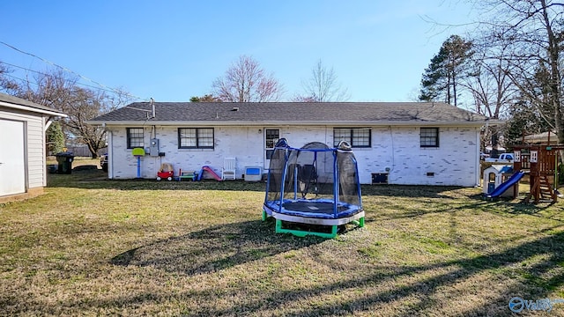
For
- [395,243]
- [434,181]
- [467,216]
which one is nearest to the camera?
[395,243]

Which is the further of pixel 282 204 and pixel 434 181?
pixel 434 181

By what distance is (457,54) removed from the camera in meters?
12.8

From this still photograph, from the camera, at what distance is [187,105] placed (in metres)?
14.2

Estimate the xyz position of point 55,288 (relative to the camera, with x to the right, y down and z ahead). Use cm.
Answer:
(-227, 130, 290)

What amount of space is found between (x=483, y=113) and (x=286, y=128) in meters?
20.6

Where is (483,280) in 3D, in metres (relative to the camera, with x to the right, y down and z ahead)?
(2.19, 1.33, 3.15)

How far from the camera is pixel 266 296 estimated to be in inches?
109

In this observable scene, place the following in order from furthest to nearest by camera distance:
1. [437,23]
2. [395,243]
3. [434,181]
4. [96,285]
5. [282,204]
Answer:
[434,181] > [437,23] > [282,204] > [395,243] > [96,285]

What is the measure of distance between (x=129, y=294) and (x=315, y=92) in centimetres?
2890

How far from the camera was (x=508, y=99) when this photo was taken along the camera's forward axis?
42.9 feet

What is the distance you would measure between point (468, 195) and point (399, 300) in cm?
795

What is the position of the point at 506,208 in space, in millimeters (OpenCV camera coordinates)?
(5519, 1225, 7133)

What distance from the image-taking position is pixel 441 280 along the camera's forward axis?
3.13 metres

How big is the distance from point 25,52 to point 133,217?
8601 mm

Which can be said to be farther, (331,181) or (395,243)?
(331,181)

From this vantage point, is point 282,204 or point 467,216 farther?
point 467,216

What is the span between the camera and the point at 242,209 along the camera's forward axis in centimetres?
668

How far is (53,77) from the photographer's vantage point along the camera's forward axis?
24562 mm

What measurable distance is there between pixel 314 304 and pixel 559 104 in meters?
11.9

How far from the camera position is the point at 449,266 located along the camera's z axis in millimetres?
3518

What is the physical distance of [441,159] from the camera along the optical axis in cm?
1142

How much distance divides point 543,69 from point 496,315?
1056 centimetres
